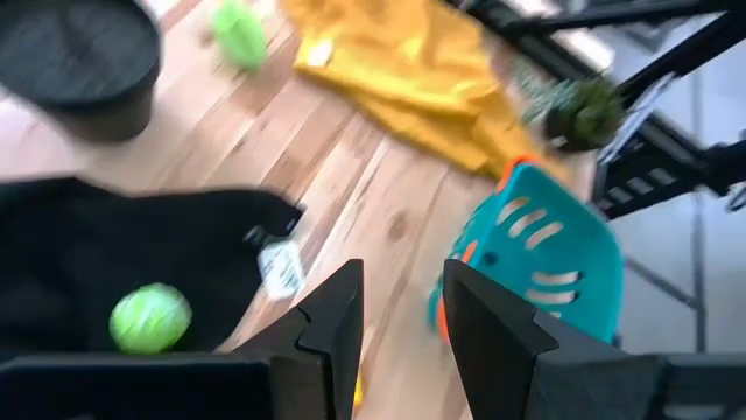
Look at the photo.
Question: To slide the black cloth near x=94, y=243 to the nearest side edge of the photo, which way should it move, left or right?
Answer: left

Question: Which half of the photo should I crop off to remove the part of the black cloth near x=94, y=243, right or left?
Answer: left

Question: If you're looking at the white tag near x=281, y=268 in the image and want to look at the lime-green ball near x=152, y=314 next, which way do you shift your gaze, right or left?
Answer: left

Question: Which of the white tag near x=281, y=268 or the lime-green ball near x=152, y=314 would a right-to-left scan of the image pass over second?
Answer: the lime-green ball

